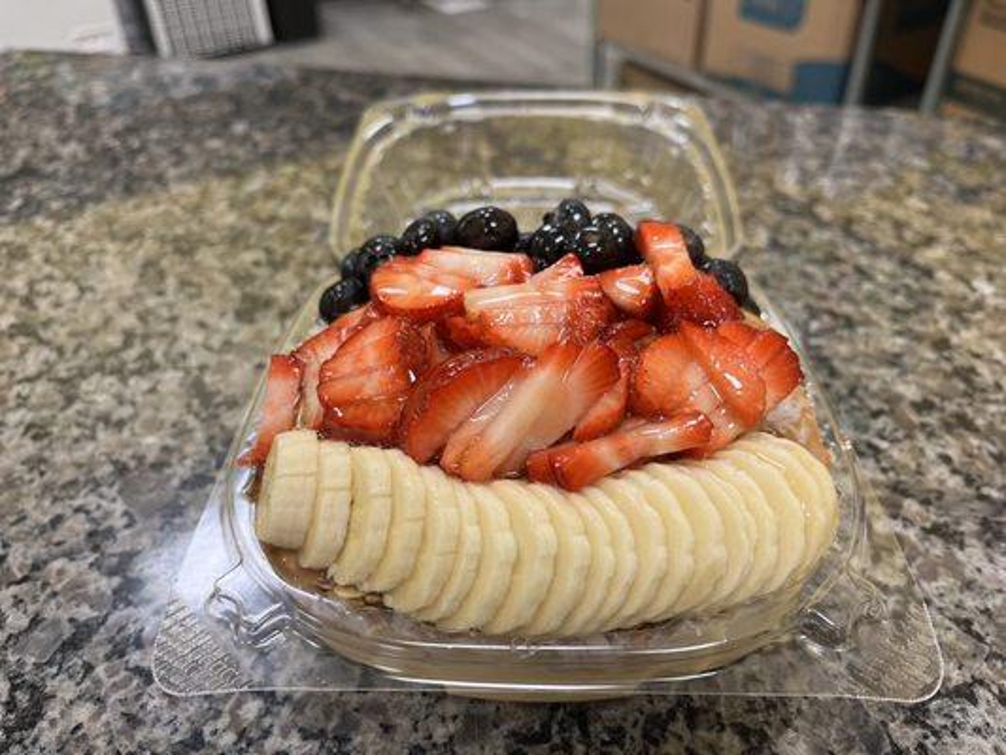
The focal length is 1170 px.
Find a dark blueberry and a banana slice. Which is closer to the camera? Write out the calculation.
Dark blueberry: pixel (487, 229), depth ≈ 30.2 cm
Banana slice: pixel (672, 544), depth ≈ 23.0 cm
Compare the depths: 23.0 < 30.2
Closer: banana slice
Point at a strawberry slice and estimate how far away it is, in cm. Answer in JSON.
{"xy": [623, 450], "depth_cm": 24.6}
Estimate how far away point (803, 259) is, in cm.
38.7
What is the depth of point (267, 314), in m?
0.364
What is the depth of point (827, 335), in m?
0.352
